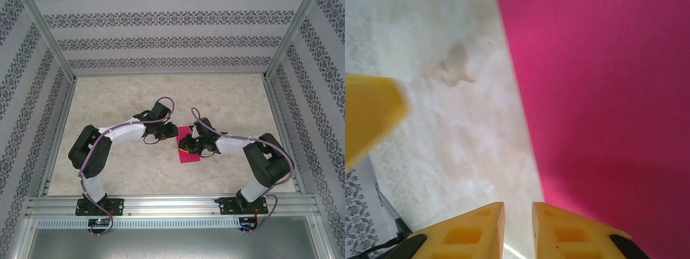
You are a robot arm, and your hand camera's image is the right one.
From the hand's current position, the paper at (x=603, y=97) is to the right.
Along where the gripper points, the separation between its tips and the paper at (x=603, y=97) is 0.3 in.
